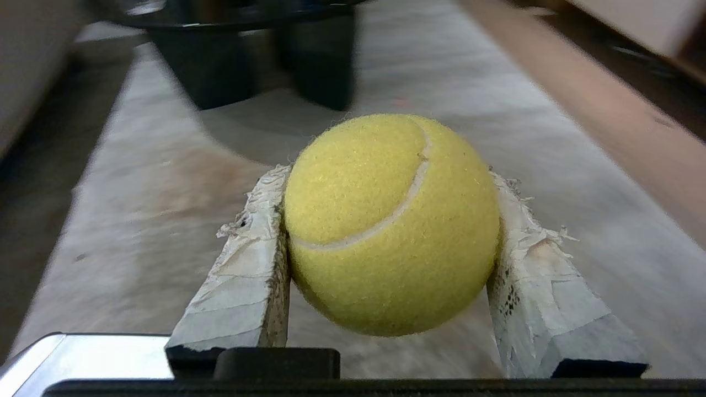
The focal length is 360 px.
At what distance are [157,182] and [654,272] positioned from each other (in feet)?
4.28

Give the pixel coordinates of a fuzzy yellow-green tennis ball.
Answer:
[389, 220]

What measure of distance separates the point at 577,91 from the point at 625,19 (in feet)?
1.17

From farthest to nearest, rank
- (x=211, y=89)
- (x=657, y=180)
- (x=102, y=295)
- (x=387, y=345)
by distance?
1. (x=211, y=89)
2. (x=657, y=180)
3. (x=102, y=295)
4. (x=387, y=345)

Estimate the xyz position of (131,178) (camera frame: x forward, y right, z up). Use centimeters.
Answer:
(105.6, -65.9, 6.7)

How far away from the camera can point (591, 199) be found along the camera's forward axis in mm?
933

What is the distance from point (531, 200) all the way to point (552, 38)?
1027mm

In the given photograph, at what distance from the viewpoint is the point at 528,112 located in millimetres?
1192

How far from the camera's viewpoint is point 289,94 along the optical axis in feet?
4.30

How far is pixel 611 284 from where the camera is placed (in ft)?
2.54

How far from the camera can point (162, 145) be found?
1154mm

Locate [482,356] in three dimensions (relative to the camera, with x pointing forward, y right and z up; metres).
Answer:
(0.688, 0.258, -0.305)

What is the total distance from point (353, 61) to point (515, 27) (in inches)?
39.80

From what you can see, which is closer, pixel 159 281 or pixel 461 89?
pixel 159 281

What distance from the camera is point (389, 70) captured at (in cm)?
139.5

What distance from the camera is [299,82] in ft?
4.06

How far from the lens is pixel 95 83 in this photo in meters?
1.42

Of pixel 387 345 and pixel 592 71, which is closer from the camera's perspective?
pixel 387 345
